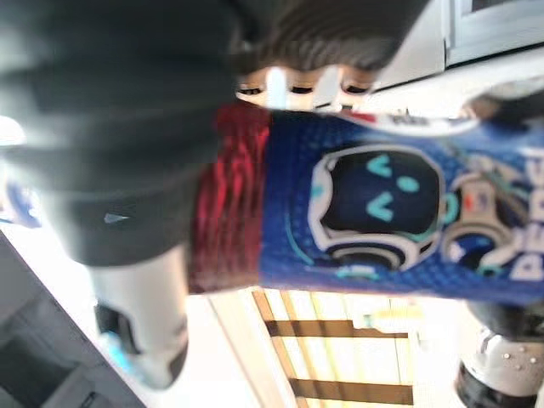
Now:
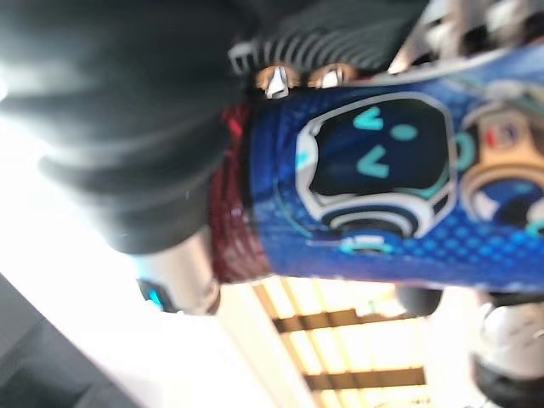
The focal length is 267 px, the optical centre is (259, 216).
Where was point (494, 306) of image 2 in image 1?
[493, 334]
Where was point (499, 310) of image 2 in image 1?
[496, 338]
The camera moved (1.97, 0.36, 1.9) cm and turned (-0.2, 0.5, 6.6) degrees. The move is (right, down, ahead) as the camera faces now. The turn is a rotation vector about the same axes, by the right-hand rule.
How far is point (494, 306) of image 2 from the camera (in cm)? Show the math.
Same point in image 1: (493, 334)
Lens distortion: small
Corrected for the turn = (493, 334) rotated by (0.2, -0.5, -6.6) degrees = (500, 305)
Shift in x = 500 - 494 = 6 px, too small to triangulate
Depth by eye ≈ 20.8 cm
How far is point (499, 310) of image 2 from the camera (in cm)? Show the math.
Same point in image 1: (496, 338)
Lens distortion: small
Corrected for the turn = (496, 338) rotated by (0.2, -0.5, -6.6) degrees = (504, 308)
Shift in x = 504 - 499 = 5 px, too small to triangulate
Depth by eye ≈ 20.6 cm
